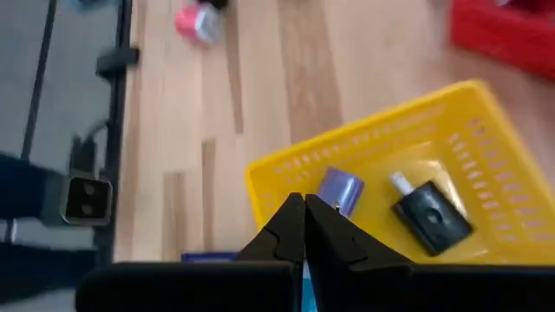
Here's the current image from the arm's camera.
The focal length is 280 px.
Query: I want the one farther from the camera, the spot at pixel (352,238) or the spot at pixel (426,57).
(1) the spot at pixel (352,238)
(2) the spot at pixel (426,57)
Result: (2) the spot at pixel (426,57)
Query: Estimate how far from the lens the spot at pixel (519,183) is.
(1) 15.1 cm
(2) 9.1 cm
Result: (1) 15.1 cm
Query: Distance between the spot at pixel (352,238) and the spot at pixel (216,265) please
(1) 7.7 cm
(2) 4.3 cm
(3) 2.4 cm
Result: (2) 4.3 cm
